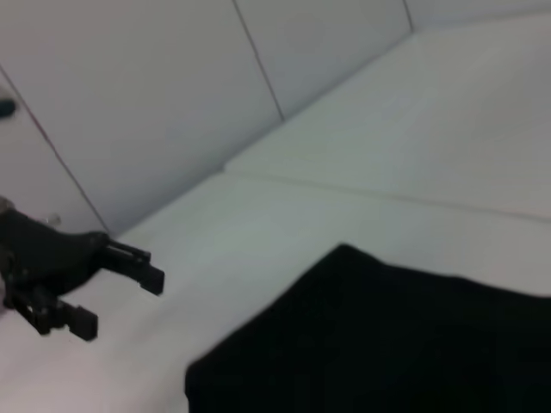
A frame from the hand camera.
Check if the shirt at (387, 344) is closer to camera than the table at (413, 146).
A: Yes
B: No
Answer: A
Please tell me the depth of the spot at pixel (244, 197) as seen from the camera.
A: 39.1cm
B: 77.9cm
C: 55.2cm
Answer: B
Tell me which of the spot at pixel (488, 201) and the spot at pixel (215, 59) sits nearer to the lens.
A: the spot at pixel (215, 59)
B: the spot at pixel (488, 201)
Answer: B
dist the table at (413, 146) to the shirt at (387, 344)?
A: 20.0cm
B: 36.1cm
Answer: B
